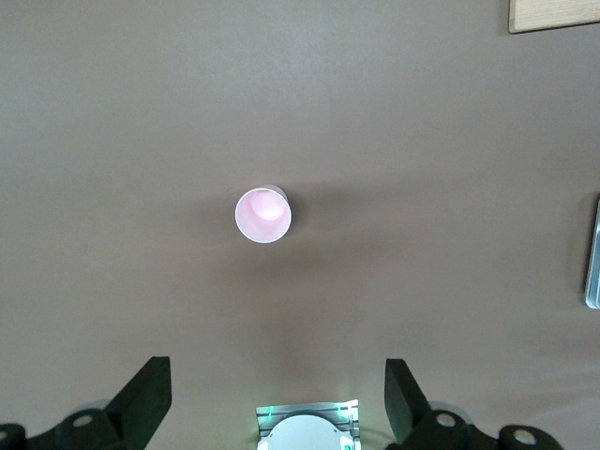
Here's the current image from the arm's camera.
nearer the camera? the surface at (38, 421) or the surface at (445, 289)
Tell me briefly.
Looks like the surface at (445, 289).

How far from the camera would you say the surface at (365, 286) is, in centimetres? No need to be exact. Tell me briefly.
It's 61 cm away.

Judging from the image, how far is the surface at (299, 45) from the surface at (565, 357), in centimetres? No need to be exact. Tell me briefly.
My estimate is 70 cm.

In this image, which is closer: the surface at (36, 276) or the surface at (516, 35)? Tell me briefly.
Should be the surface at (516, 35).

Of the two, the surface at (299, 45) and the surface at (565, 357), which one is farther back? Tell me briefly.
The surface at (565, 357) is further.

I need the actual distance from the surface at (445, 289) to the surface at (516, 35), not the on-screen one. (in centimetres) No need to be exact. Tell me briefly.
My estimate is 39 cm.

